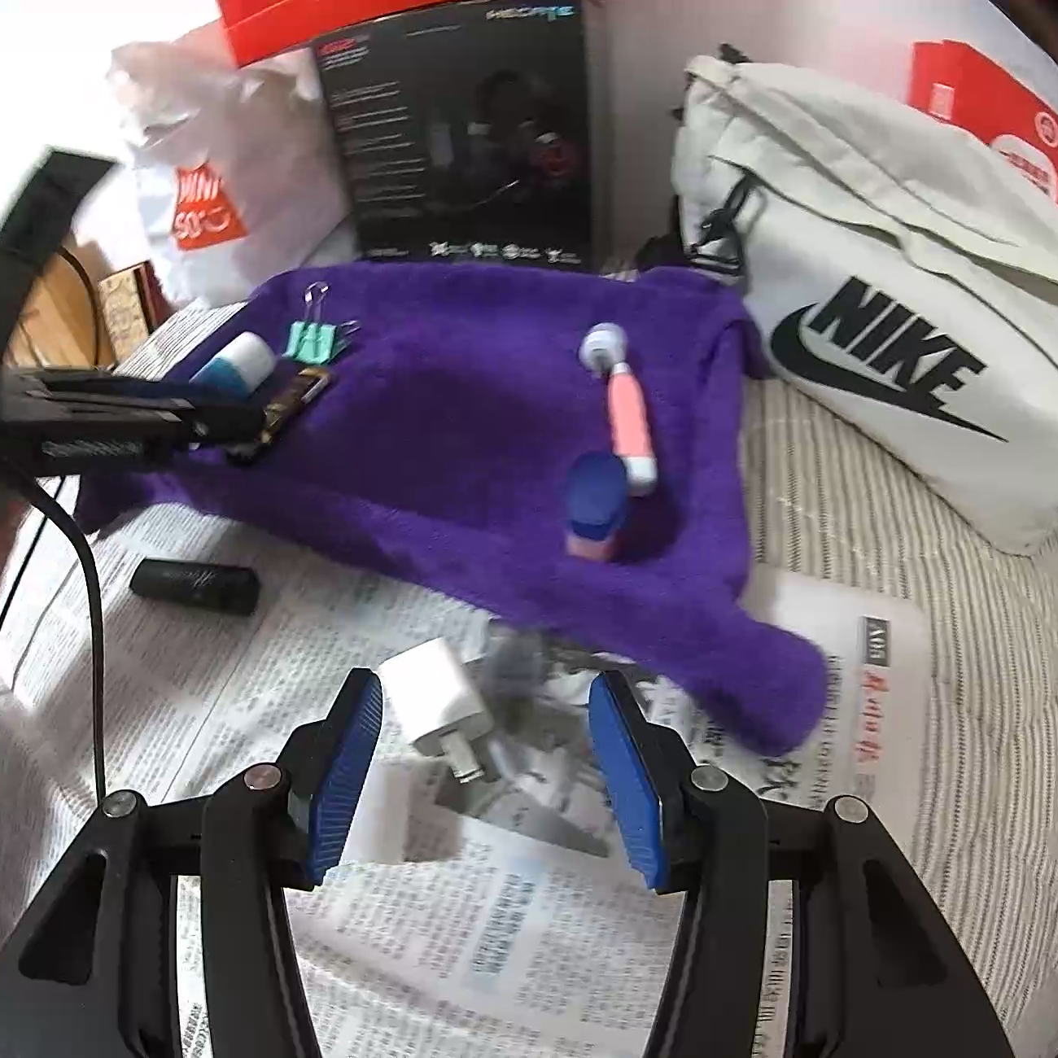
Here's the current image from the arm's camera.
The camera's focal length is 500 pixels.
The physical width of the white charger plug seen at (441, 710) comes out to 26 millimeters.
The black box seen at (468, 130) and the white charger plug seen at (441, 710) sit about 372 millimeters from each other.
